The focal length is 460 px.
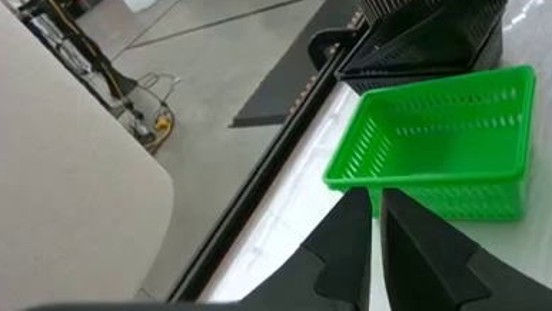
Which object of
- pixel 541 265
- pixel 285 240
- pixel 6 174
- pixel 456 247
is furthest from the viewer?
pixel 285 240

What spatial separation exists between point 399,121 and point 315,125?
15.7cm

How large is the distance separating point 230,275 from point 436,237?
1.332 ft

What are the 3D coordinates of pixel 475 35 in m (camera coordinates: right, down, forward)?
(0.174, -0.105, 0.382)

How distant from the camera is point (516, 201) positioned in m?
0.300

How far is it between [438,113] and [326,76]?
0.235 meters

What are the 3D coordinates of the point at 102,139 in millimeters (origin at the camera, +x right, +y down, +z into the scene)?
(-75, -7, 213)

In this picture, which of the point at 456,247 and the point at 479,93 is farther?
the point at 479,93

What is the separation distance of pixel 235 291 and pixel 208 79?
3.027 meters

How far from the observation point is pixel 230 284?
0.455 m

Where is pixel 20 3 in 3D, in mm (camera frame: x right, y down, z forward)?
(-1539, -926, 2948)

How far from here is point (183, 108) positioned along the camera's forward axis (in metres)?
3.187

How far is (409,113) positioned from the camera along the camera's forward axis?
414 mm

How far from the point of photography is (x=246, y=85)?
291.6 centimetres

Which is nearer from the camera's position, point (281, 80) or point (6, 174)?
point (6, 174)

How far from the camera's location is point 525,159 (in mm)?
286

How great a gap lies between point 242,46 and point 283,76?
86.8cm

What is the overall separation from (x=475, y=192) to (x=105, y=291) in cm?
23.0

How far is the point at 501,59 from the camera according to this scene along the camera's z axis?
17.97 inches

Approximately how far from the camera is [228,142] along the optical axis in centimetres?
252.0

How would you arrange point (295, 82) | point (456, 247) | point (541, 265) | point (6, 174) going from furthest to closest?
point (295, 82) → point (541, 265) → point (6, 174) → point (456, 247)

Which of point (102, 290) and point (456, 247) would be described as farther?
point (102, 290)

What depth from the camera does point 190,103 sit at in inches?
125.56
